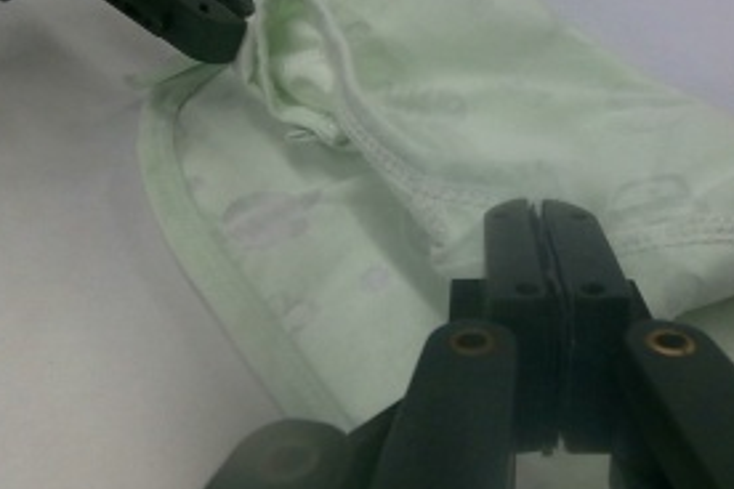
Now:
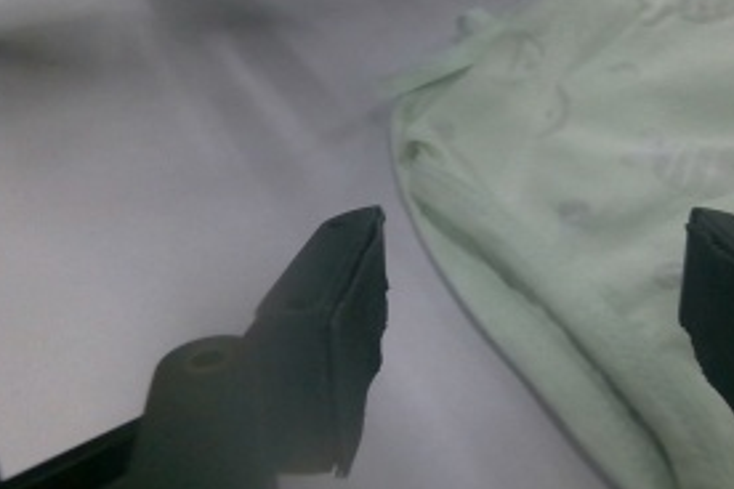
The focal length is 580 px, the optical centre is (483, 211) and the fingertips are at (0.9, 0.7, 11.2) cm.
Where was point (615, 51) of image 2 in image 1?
[349, 11]
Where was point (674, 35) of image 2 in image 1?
out of view
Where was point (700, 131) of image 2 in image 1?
[423, 76]
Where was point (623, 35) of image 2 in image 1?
out of view
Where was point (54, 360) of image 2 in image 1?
out of view
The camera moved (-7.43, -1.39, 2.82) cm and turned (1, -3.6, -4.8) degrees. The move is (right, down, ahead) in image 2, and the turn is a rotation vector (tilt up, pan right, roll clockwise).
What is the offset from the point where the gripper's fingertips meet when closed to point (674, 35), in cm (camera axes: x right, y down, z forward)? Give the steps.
In image 1: out of view, so can't triangulate
Depth by eye ≈ 17.4 cm
Right of the camera = (x − centre x) × depth ÷ focal length = (674 − 483) × 17.4 ÷ 580 = 5.7 cm
Down from the camera = (y − centre y) × depth ÷ focal length = (35 − 211) × 17.4 ÷ 580 = -5.3 cm
Offset = (right, down, depth) − fingertips = (5.7, -5.3, 17.4) − (0.9, 0.7, 11.2) = (4.8, -6.0, 6.2) cm
Between the fingers? no
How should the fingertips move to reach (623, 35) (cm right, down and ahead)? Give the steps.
In image 1: out of view, so can't triangulate
Depth by eye ≈ 17.7 cm
Right of the camera = (x − centre x) × depth ÷ focal length = (623 − 483) × 17.7 ÷ 580 = 4.3 cm
Down from the camera = (y − centre y) × depth ÷ focal length = (35 − 211) × 17.7 ÷ 580 = -5.4 cm
Offset = (right, down, depth) − fingertips = (4.3, -5.4, 17.7) − (0.9, 0.7, 11.2) = (3.4, -6.1, 6.5) cm
Between the fingers? no
